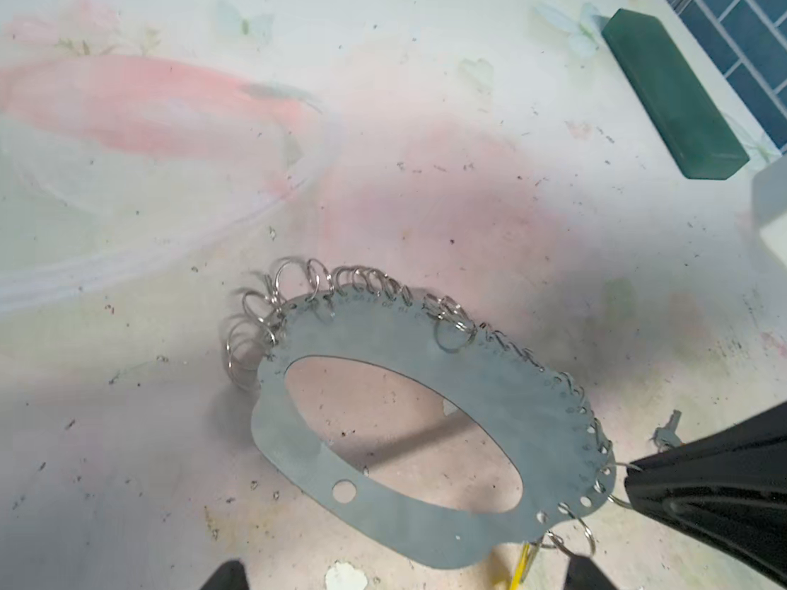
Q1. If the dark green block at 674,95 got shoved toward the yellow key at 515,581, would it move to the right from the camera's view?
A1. no

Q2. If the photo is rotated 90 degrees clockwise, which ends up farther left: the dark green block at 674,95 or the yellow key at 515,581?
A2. the yellow key

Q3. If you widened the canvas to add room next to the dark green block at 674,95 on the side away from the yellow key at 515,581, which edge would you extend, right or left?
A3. right

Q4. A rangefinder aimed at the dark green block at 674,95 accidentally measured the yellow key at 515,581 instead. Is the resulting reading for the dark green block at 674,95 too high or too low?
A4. too low

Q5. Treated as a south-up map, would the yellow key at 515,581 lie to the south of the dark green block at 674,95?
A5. no

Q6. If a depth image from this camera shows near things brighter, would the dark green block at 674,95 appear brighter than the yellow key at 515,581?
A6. no

